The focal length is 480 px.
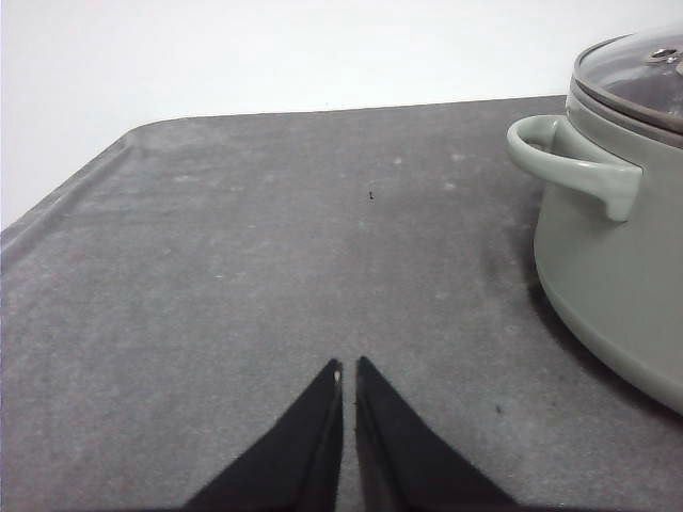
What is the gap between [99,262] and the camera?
404 mm

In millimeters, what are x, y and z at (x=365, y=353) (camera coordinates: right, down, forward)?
(6, 60, 295)

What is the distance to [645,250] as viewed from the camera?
0.20m

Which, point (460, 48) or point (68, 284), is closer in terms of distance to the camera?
point (68, 284)

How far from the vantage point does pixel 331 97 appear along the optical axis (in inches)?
28.43

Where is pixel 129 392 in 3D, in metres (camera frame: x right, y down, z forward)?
(-0.131, 0.080, 0.283)

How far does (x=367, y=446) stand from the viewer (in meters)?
0.10

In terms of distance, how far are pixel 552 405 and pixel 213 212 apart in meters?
0.34

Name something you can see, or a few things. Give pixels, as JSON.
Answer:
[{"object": "protruding side handle", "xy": [576, 160]}]

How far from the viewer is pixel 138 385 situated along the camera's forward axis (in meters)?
0.29

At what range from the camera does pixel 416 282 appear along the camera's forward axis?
0.35 metres

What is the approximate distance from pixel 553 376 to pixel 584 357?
2.5 cm

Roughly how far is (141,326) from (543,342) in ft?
0.86

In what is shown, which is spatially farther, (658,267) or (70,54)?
(70,54)

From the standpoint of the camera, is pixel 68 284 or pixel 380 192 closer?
pixel 68 284

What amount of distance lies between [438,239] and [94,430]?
0.893 feet

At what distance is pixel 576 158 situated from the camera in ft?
0.76

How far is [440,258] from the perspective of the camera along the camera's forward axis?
37.7cm
